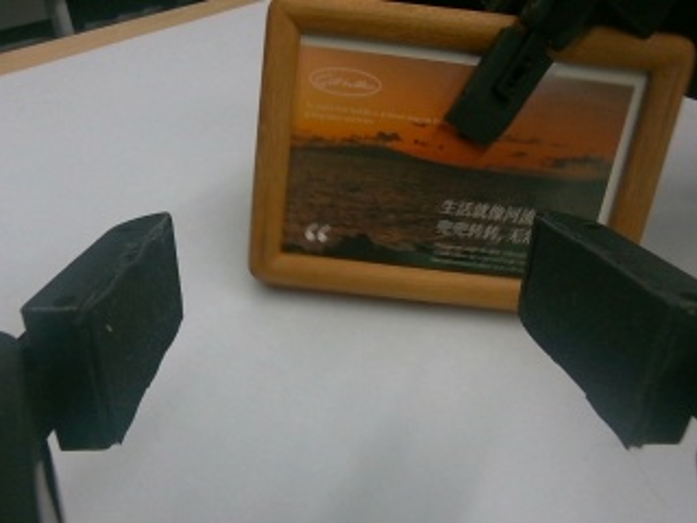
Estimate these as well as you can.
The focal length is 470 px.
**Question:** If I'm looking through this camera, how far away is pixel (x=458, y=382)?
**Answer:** around 19.7 centimetres

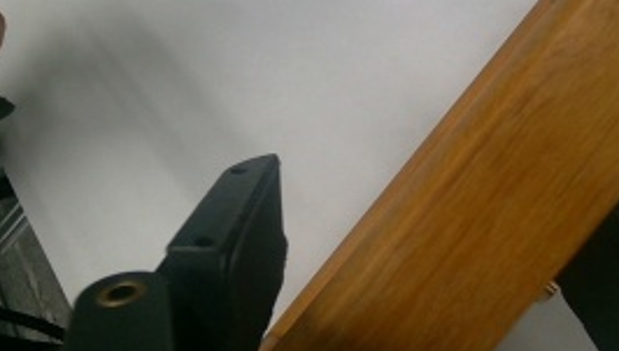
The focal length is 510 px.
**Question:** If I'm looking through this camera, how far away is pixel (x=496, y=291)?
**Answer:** around 7.0 centimetres

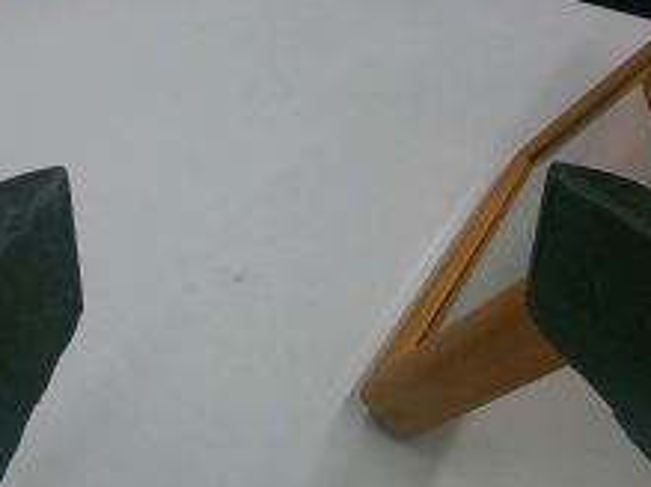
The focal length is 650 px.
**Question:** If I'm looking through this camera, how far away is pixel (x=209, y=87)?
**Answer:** around 35.8 centimetres

